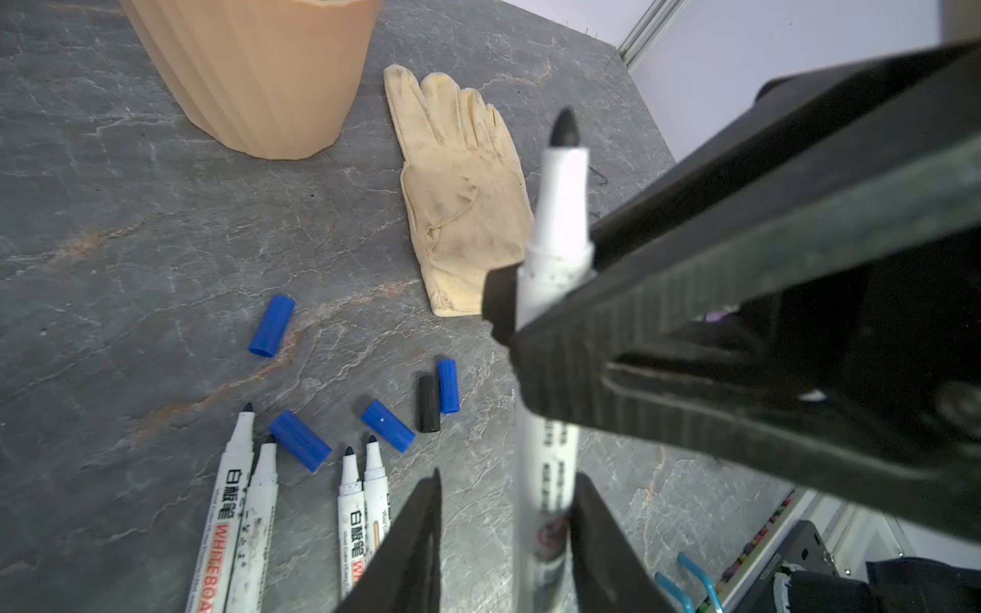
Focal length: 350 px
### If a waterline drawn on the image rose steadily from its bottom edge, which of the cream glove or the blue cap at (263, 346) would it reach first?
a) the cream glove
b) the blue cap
b)

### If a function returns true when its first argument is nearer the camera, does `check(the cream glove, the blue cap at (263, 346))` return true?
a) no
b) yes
a)

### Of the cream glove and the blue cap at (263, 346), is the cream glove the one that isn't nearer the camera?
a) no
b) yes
b)

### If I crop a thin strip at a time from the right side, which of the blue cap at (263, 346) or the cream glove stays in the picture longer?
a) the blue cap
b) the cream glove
a)

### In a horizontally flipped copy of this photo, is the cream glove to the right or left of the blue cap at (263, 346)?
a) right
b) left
b)

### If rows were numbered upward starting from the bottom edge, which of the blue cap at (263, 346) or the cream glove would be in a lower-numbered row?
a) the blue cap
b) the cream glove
a)

